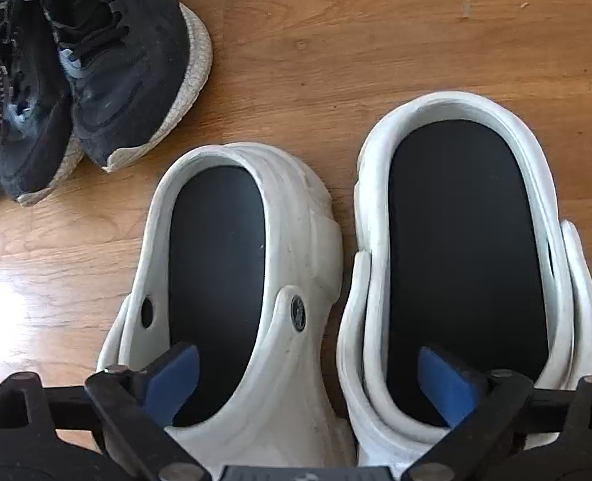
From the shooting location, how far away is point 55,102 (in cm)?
23.1

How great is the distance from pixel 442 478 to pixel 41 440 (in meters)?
0.067

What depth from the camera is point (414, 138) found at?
155 mm

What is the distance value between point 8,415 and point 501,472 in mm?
97

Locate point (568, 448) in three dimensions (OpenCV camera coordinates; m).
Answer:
(0.047, 0.036, 0.054)

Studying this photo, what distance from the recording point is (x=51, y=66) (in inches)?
9.02

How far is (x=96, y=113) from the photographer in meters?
0.218

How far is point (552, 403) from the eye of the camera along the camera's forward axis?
0.075 m

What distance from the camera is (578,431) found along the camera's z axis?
5.9 centimetres

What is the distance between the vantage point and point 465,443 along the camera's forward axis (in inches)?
2.44

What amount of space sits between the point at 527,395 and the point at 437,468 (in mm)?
36

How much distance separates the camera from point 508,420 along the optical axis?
6.8 cm

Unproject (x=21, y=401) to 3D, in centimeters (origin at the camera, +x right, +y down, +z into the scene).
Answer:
(-6.2, 3.5, 7.4)

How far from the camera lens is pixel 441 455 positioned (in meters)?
0.059

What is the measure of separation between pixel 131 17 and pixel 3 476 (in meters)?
0.244

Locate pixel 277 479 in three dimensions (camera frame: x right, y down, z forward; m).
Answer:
(-0.003, 0.035, 0.055)
